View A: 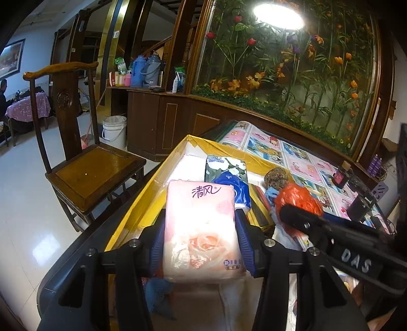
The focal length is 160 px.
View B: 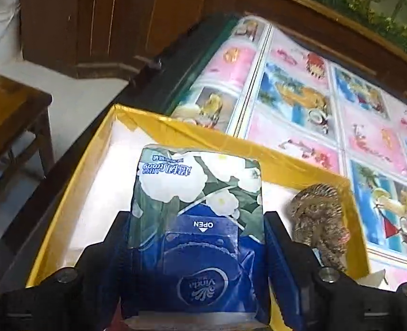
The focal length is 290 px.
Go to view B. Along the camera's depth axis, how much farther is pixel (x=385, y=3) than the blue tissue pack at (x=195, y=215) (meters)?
0.89 metres.

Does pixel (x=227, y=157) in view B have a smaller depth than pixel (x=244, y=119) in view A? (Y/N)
Y.

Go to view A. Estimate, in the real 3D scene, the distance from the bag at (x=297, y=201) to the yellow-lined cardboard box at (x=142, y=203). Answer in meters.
0.16 metres.

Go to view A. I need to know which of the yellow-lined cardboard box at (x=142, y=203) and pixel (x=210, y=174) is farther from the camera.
Pixel (x=210, y=174).

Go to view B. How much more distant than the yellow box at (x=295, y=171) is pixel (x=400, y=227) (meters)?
0.04 metres.

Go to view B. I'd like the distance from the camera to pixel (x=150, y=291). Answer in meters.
0.09 metres.

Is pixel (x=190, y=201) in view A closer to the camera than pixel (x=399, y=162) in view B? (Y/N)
Y.

